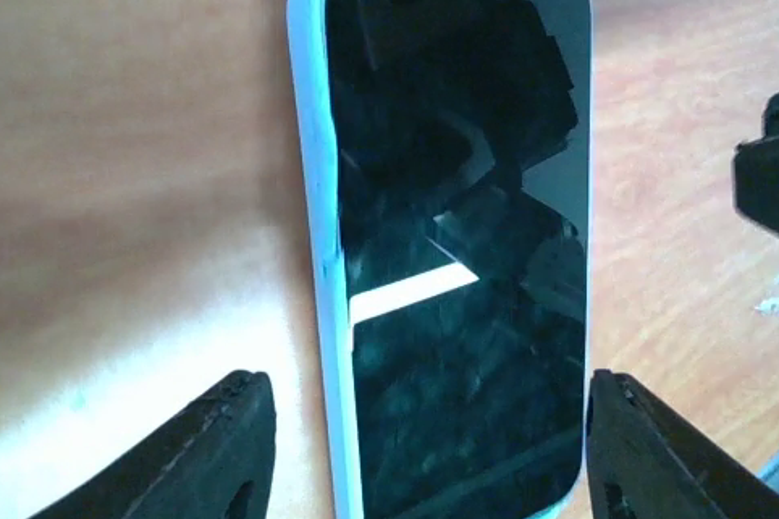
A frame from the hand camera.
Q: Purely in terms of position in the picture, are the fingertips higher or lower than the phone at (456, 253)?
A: lower
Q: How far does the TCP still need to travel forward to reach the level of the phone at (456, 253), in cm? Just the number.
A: 5.4
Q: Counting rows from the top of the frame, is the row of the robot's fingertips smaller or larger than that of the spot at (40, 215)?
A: larger
